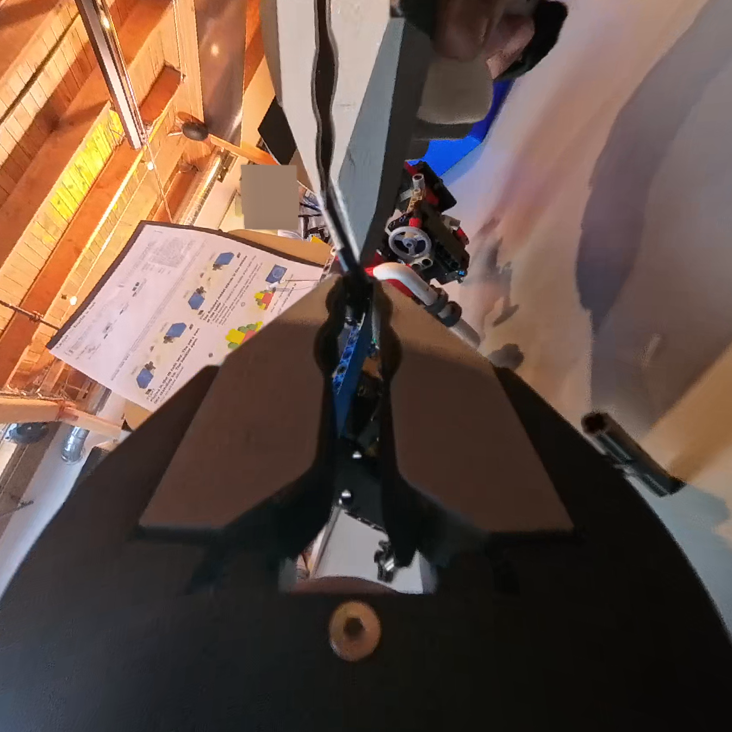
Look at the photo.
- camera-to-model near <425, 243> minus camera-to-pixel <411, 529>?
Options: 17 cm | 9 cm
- 17 cm
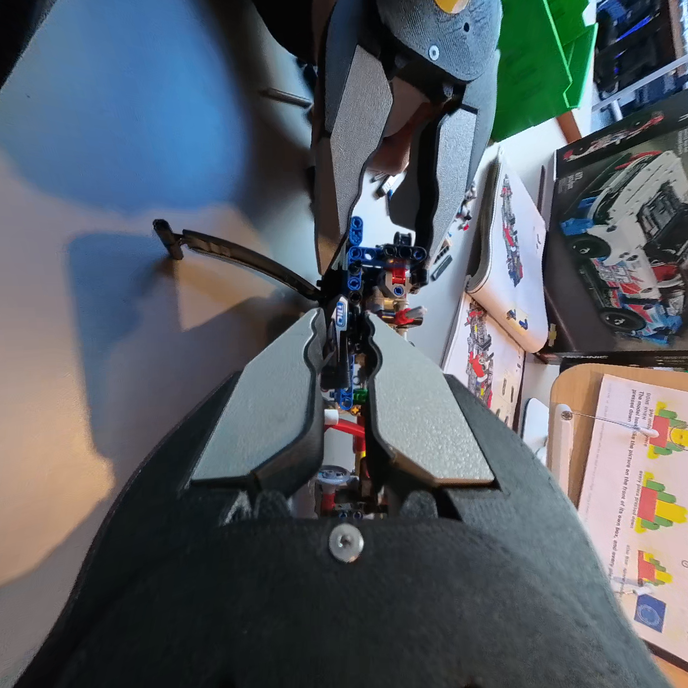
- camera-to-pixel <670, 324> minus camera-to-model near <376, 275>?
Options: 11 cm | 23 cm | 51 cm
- 23 cm
